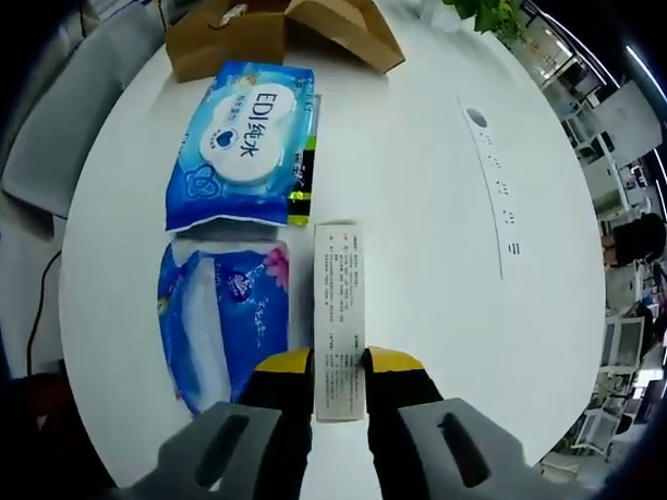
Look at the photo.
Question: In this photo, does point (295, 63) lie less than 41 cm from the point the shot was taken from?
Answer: yep

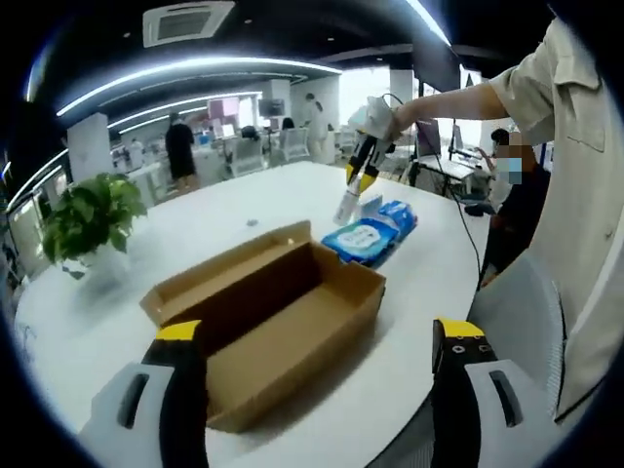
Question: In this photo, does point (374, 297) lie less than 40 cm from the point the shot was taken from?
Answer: yep

